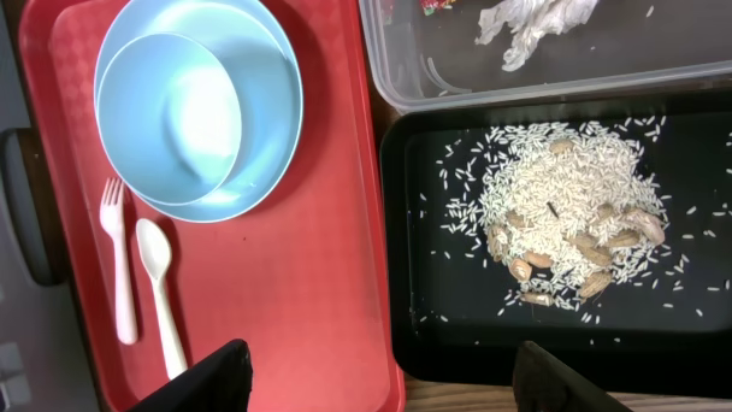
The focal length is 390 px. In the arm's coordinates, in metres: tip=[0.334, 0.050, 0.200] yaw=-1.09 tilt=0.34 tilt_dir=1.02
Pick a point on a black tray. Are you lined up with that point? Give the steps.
Black tray: at (683, 353)
Where the gripper would land: (432, 225)
Offset right in the picture ≈ 0.177 m
Offset up in the picture ≈ -0.084 m
Picture right, in the arm's axes = (cos(yaw), sin(yaw)) = (cos(-1.09), sin(-1.09)) = (0.462, -0.887)
Picture up, in the arm's axes = (-sin(yaw), cos(yaw)) = (0.887, 0.462)
Move = offset right × picture right + offset up × picture up = 0.177 × (0.462, -0.887) + (-0.084) × (0.887, 0.462) = (0.007, -0.196) m
Goal = tip + move = (0.334, 0.050) + (0.007, -0.196) = (0.341, -0.146) m
Distance to move = √(0.007² + (-0.196)²) = 0.196 m
Lined up (within 0.02 m)? 0.196 ≥ 0.02, so no
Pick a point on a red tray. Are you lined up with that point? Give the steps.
Red tray: at (279, 284)
Where the gripper would land: (432, 225)
Offset right in the picture ≈ -0.127 m
Offset up in the picture ≈ -0.056 m
Picture right, in the arm's axes = (cos(yaw), sin(yaw)) = (cos(-1.09), sin(-1.09)) = (0.462, -0.887)
Picture up, in the arm's axes = (-sin(yaw), cos(yaw)) = (0.887, 0.462)
Move = offset right × picture right + offset up × picture up = -0.127 × (0.462, -0.887) + (-0.056) × (0.887, 0.462) = (-0.108, 0.087) m
Goal = tip + move = (0.334, 0.050) + (-0.108, 0.087) = (0.226, 0.137) m
Distance to move = √((-0.108)² + 0.087²) = 0.139 m
Lined up (within 0.02 m)? 0.139 ≥ 0.02, so no
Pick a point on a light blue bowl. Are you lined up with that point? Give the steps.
Light blue bowl: at (166, 103)
Where the gripper would land: (432, 225)
Offset right in the picture ≈ -0.220 m
Offset up in the picture ≈ 0.095 m
Picture right, in the arm's axes = (cos(yaw), sin(yaw)) = (cos(-1.09), sin(-1.09)) = (0.462, -0.887)
Picture up, in the arm's axes = (-sin(yaw), cos(yaw)) = (0.887, 0.462)
Move = offset right × picture right + offset up × picture up = -0.220 × (0.462, -0.887) + 0.095 × (0.887, 0.462) = (-0.017, 0.239) m
Goal = tip + move = (0.334, 0.050) + (-0.017, 0.239) = (0.317, 0.289) m
Distance to move = √((-0.017)² + 0.239²) = 0.240 m
Lined up (within 0.02 m)? 0.240 ≥ 0.02, so no
